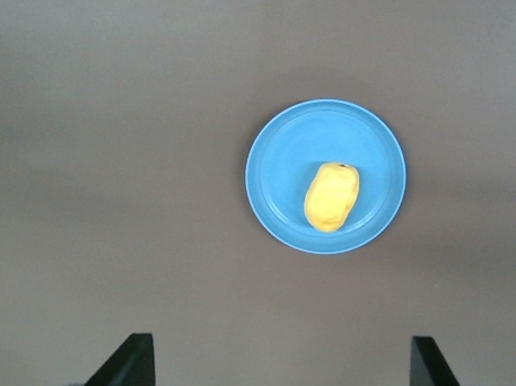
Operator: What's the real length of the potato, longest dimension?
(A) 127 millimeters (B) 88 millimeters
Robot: B
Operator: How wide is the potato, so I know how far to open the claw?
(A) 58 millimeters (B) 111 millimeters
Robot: A
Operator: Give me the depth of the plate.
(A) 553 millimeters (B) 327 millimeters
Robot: A
